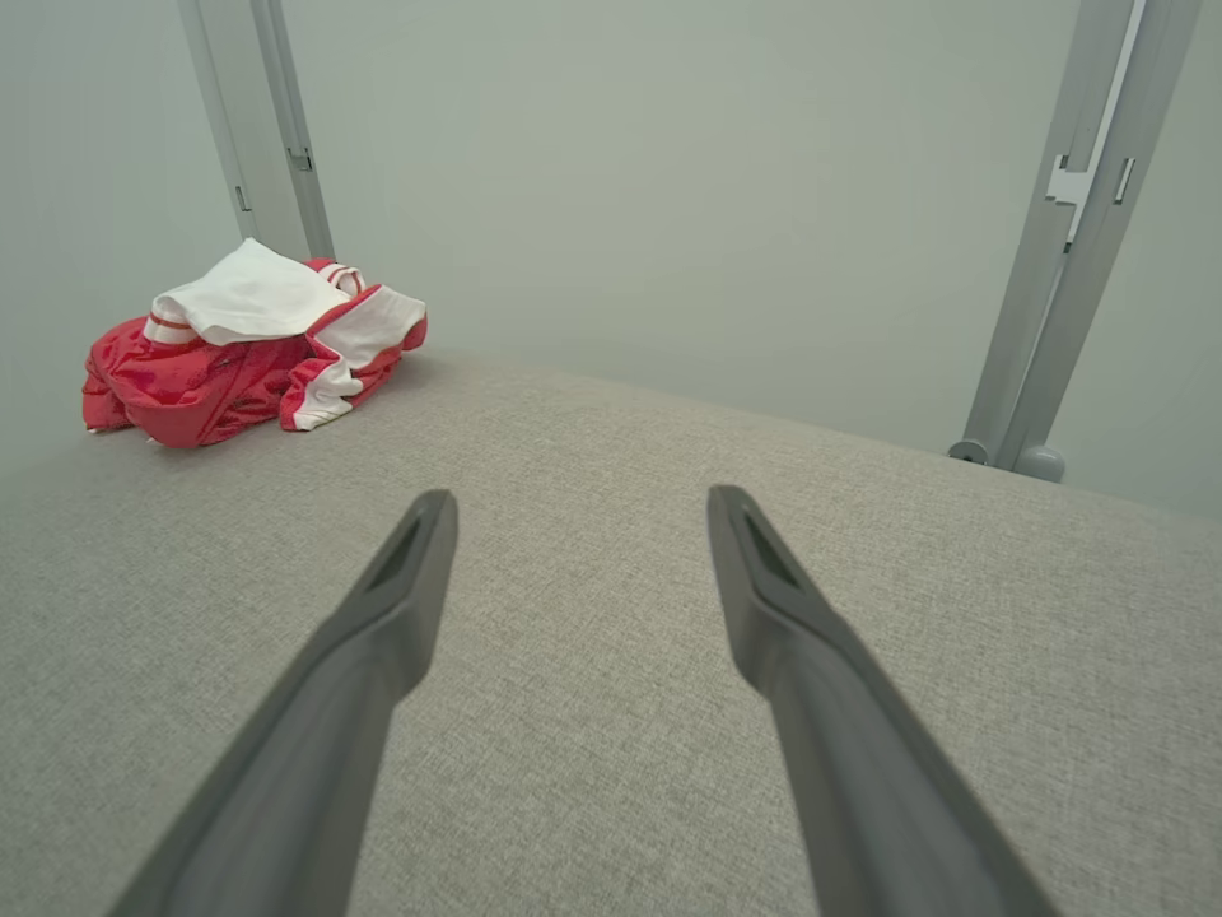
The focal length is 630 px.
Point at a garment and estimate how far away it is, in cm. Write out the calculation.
Location: (270, 341)
Endpoints: (200, 279), (296, 429)
Size in pixels = √((296 − 200)² + (429 − 279)²) = 178 px
True size ≈ 11.4 cm
Depth = focal length × true size / size in pixels = 630 × 11.4 / 178 = 40.3 cm
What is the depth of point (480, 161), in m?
0.762
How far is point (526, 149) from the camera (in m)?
0.720
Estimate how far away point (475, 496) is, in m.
0.317
